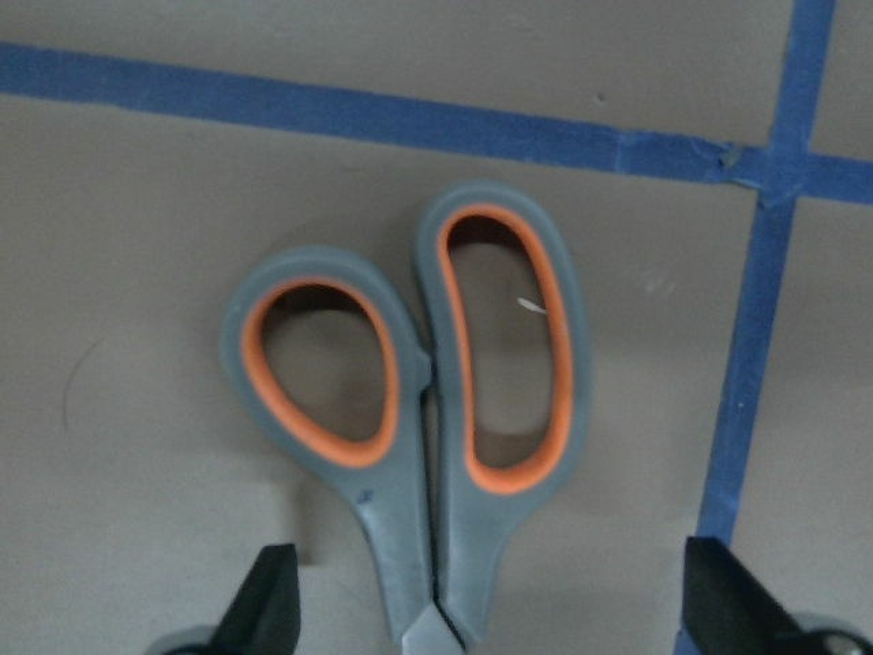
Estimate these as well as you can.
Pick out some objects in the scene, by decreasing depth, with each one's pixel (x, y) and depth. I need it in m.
gray and orange scissors: [437, 595]; 0.152 m
blue tape: [830, 178]; 0.149 m
blue tape: [787, 169]; 0.147 m
blue tape: [44, 74]; 0.128 m

